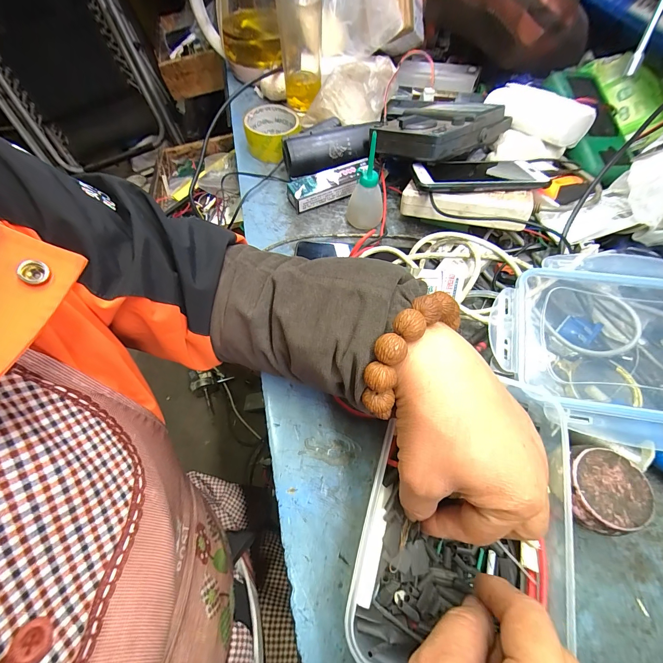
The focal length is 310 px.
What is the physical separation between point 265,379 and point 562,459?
269mm

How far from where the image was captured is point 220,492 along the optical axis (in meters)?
0.472

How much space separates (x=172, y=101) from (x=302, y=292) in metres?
1.592

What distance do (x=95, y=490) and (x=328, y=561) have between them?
7.05 inches

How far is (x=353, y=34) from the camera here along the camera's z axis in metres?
0.471

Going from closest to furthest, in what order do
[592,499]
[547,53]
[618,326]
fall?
[592,499] < [618,326] < [547,53]

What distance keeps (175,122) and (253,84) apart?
1.094 m

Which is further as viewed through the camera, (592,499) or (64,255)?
(592,499)

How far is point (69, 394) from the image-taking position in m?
0.182

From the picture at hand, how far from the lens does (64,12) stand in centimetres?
113.3

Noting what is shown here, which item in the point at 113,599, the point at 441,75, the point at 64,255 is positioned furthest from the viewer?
the point at 441,75

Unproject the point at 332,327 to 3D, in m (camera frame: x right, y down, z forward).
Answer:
(0.001, -0.003, 0.198)

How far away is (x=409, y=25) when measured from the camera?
1.481 ft

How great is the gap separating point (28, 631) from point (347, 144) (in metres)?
0.528

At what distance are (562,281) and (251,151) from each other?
1.573 ft

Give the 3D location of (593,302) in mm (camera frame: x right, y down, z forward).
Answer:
(274, -30, 327)

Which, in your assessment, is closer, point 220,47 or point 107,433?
point 107,433

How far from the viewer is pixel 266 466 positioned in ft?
3.246

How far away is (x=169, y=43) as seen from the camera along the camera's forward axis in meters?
0.985

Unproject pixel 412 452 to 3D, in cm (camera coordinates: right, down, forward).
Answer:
(4.7, 7.0, 18.1)

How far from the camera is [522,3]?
0.439 metres

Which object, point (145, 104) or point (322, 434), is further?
point (145, 104)

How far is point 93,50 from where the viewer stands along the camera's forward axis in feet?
3.951
